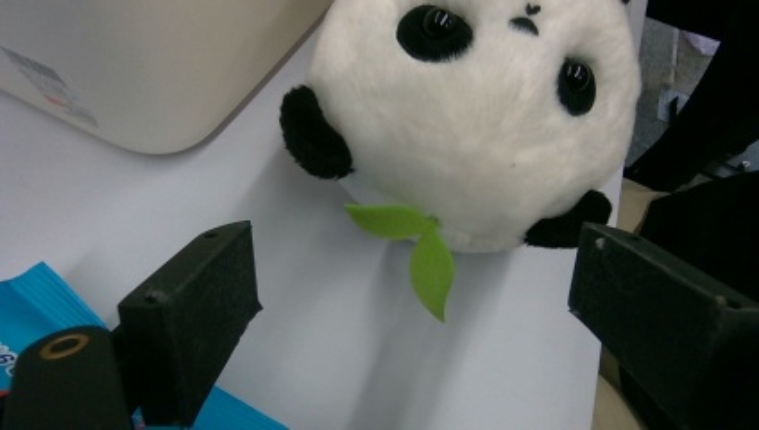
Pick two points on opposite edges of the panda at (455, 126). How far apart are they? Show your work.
Actual size ~ 13.3 cm
Edge pixels: (281, 126), (632, 126)
Size in pixels = 632 - 281 = 351 px
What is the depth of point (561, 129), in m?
0.129
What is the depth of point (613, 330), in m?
0.081
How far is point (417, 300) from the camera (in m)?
0.187
